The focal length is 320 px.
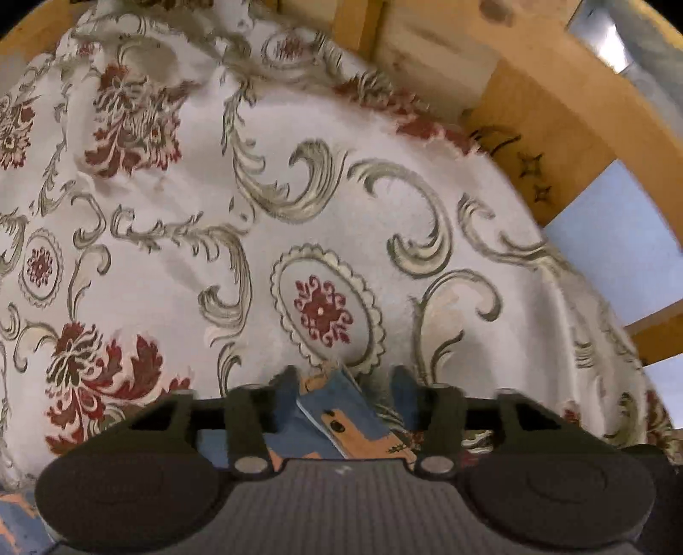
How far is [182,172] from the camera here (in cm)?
23.2

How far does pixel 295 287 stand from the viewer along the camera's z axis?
19.0 cm

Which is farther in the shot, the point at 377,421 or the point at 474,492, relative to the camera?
the point at 377,421

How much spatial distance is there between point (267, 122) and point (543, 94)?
21.3 cm

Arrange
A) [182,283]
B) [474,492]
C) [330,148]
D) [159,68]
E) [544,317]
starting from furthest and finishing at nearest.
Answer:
[159,68]
[182,283]
[330,148]
[544,317]
[474,492]

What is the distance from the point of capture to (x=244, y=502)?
4.5 cm

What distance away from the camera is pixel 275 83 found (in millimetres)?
210

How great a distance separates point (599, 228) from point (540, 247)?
0.394 feet

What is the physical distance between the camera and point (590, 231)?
0.703ft

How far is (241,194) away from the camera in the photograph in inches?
8.38

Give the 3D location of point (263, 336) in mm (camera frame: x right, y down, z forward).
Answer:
(-53, 26, 200)

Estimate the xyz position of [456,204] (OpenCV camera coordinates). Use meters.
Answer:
(0.066, -0.054, 0.173)

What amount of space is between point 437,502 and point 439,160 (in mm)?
187

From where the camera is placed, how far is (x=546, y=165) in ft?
0.696

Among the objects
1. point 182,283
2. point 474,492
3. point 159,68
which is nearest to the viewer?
point 474,492

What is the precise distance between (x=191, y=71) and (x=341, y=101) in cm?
22.6

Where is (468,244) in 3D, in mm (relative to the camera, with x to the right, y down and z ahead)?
(71, -30, 170)

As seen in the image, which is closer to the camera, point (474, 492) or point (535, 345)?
point (474, 492)

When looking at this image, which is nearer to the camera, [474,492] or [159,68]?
[474,492]

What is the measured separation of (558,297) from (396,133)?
0.457 ft

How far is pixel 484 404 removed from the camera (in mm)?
87

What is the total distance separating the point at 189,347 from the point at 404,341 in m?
0.146

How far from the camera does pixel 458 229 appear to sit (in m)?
0.172
